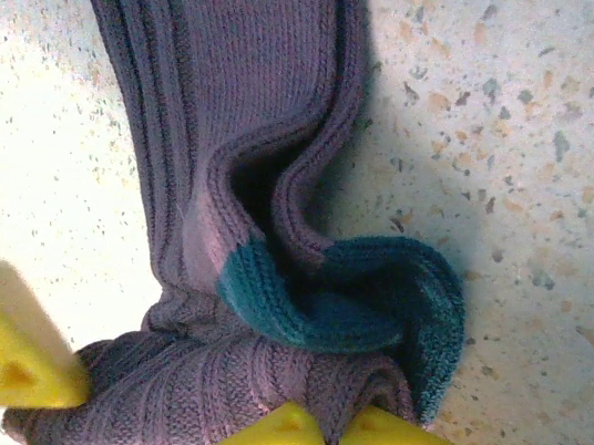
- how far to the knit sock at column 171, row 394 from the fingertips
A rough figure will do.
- About 4 centimetres straight-line.
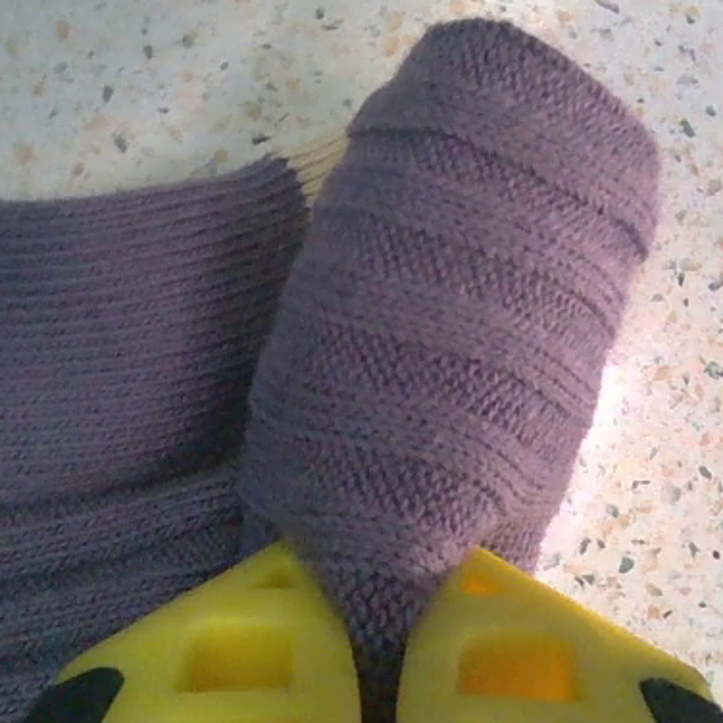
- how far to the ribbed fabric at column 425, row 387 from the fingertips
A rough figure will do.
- About 3 centimetres straight-line.
